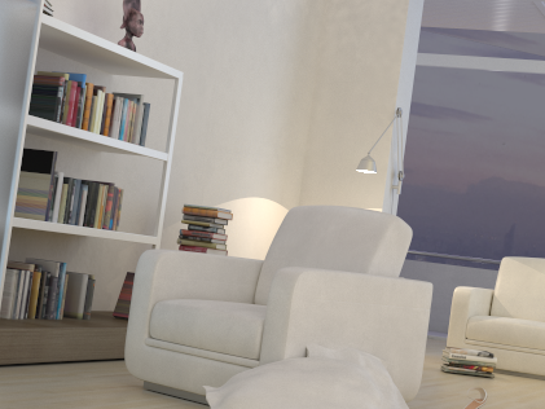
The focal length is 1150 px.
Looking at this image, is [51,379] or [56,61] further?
[56,61]

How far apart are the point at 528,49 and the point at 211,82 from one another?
1004 centimetres

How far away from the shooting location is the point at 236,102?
26.6 ft

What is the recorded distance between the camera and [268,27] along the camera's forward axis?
8426 mm

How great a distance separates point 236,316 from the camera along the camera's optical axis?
4.38 meters

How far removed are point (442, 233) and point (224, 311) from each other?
38.6 ft

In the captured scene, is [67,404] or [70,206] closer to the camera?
[67,404]

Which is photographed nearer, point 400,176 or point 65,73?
point 65,73

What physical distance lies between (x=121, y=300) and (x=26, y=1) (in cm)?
202

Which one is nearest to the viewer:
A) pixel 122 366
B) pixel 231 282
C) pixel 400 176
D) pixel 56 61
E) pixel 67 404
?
pixel 67 404

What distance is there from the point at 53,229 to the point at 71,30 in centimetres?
94

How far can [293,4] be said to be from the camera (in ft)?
28.7

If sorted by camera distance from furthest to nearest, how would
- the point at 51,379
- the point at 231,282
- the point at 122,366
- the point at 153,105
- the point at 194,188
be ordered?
the point at 194,188, the point at 153,105, the point at 122,366, the point at 231,282, the point at 51,379

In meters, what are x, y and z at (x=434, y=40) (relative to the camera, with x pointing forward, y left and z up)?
(15.91, -2.25, 2.29)

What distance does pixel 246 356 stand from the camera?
432cm

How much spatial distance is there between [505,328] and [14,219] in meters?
3.82

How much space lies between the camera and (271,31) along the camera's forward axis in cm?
848

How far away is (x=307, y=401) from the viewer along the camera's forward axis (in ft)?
13.0

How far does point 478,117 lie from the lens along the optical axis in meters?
16.1

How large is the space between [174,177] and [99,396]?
319 centimetres

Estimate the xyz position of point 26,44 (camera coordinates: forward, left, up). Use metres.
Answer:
(4.92, 1.01, 0.66)

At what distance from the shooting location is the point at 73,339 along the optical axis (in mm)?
5370

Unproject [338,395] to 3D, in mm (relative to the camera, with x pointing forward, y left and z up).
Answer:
(4032, -232, -673)
